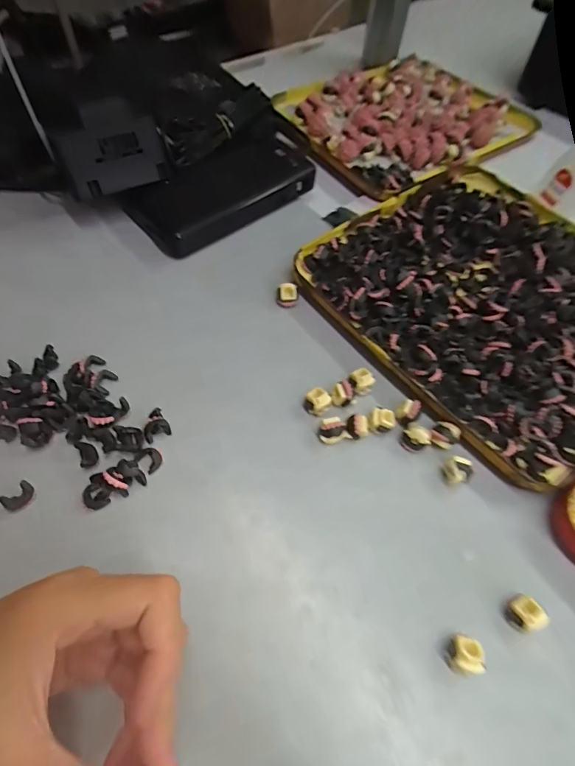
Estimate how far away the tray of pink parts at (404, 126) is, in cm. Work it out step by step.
Edge pixels: (271, 100), (539, 126)
Actual span ≈ 30.0 cm
Span in pixels = √((539 − 271)² + (126 − 100)²) = 269 px
Focal length ≈ 410 px
Depth = focal length × actual span ÷ span in pixels = 410 × 30.0 ÷ 269 = 45.7 cm
